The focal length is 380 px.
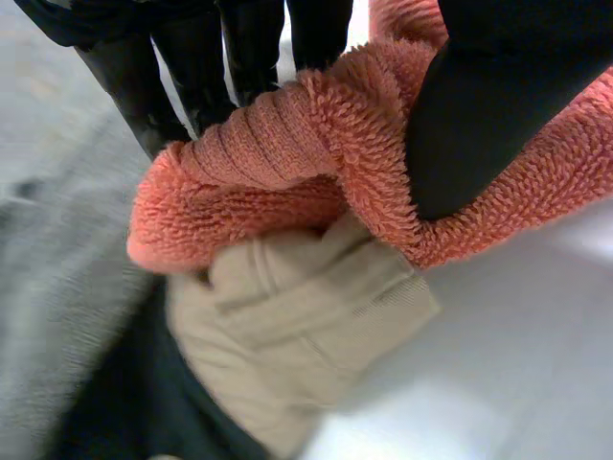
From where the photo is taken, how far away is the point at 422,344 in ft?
0.462

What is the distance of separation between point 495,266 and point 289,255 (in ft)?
0.248

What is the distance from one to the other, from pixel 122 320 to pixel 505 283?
14.7 centimetres

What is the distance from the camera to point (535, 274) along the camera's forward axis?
0.127m

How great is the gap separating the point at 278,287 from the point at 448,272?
6.7cm

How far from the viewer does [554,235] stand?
12.6 centimetres

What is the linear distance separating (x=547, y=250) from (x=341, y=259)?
0.073 metres

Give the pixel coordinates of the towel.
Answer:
(288, 144)

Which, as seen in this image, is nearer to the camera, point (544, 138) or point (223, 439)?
point (544, 138)

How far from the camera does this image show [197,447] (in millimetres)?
149

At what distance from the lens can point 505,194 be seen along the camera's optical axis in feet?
0.326

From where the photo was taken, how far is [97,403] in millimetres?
150

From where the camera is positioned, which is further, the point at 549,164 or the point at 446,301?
the point at 446,301

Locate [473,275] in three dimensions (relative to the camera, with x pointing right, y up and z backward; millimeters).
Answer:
(61, -15, -136)

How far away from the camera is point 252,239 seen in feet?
0.377

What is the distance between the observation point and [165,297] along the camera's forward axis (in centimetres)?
15.8

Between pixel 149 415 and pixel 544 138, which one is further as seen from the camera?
pixel 149 415

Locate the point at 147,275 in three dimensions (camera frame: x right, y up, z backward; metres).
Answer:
(-0.067, -0.018, -0.156)

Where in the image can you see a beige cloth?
(298,327)
